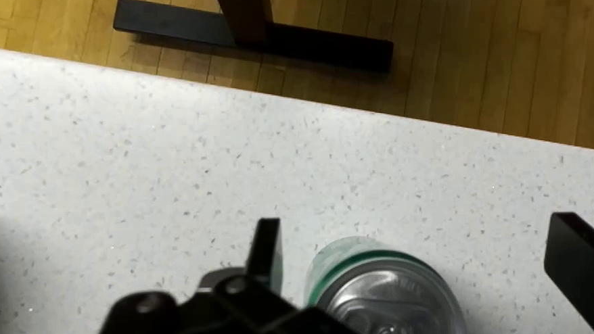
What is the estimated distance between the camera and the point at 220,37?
1109 mm

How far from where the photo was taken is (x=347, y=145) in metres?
0.28

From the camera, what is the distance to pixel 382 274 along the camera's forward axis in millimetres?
173

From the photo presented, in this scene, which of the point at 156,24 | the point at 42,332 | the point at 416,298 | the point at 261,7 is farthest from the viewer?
the point at 156,24

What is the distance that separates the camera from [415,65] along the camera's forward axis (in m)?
1.15

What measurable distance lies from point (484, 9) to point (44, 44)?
1.02 metres

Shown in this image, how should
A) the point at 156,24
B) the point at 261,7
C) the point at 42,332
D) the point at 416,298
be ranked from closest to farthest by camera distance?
1. the point at 416,298
2. the point at 42,332
3. the point at 261,7
4. the point at 156,24

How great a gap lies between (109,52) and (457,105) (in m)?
0.81

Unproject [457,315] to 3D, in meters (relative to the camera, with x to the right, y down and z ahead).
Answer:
(0.058, 0.053, 0.174)

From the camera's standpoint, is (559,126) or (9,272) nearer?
(9,272)

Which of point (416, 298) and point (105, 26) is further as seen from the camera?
point (105, 26)

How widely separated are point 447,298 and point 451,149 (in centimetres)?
13.0

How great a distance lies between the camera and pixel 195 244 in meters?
0.28

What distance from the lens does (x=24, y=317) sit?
0.891ft

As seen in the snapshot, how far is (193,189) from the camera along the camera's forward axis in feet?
0.92

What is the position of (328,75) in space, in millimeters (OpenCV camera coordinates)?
(74, -212, 1155)

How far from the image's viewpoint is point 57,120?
284 millimetres

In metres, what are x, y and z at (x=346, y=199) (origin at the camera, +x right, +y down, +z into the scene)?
(0.029, 0.018, 0.281)

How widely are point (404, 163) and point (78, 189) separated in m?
0.18

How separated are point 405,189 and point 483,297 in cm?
7.6

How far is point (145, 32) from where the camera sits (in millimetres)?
1109

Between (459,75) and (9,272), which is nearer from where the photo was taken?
(9,272)

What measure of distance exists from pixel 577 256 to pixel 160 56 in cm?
114.1
